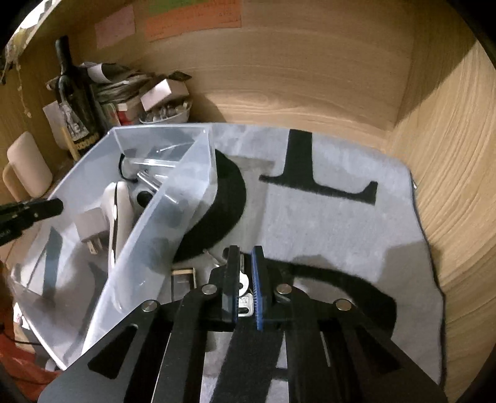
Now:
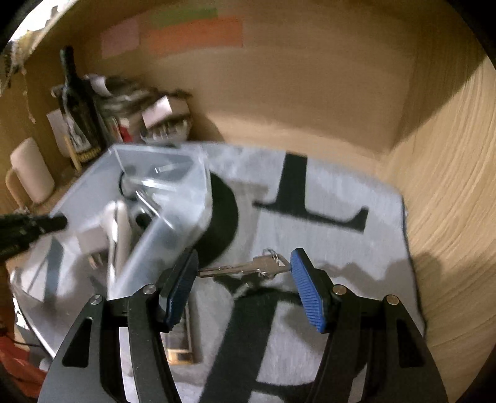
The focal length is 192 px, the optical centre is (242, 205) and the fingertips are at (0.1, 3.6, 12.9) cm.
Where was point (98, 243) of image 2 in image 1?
[97, 228]
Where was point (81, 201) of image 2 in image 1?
[78, 185]
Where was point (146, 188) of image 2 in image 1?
[147, 167]
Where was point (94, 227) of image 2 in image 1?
[93, 210]
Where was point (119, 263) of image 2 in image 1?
[119, 246]
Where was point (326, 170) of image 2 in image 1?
[333, 145]
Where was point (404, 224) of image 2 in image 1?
[413, 197]
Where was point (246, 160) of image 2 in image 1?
[250, 137]
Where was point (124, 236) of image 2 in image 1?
[125, 217]
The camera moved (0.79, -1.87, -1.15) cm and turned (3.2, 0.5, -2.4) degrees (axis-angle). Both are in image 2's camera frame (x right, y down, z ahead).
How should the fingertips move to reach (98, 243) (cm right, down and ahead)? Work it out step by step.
Match in image 1: (97, 228)
Lens distortion: too large to triangulate
Estimated depth ~ 17.2 cm
Right of the camera ~ -16.7 cm
Down from the camera ~ 4.4 cm
Offset = (right, down, depth) - fingertips = (-16.7, 4.4, 17.2) - (0.1, 3.6, 12.9) = (-16.8, 0.8, 4.3) cm
If I closed now, would that point be between the fingertips? no
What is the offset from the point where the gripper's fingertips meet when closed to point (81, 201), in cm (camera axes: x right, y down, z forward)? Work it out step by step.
Match in image 1: (78, 185)
Lens distortion: too large to triangulate
Estimated depth ~ 19.0 cm
Right of the camera ~ -21.9 cm
Down from the camera ~ -0.6 cm
Offset = (right, down, depth) - fingertips = (-21.9, -0.6, 19.0) - (0.1, 3.6, 12.9) = (-22.0, -4.2, 6.1) cm
If I closed now, would that point be between the fingertips? no
